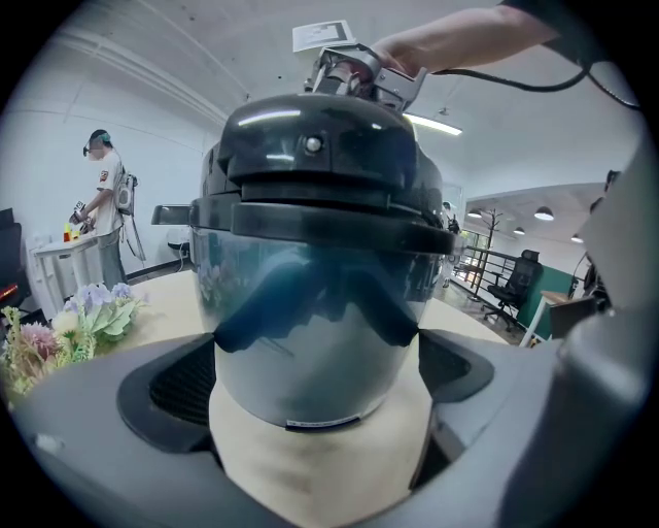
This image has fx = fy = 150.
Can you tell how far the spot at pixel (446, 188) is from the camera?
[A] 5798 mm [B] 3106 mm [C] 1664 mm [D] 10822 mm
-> B
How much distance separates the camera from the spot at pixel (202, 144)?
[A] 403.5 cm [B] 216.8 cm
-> B
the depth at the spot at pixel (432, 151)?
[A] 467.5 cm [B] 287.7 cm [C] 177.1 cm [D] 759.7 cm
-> B
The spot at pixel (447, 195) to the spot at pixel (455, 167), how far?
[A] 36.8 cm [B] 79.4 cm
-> B
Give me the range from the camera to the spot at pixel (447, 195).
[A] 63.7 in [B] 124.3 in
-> B
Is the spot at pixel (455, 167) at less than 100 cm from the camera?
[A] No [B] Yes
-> A
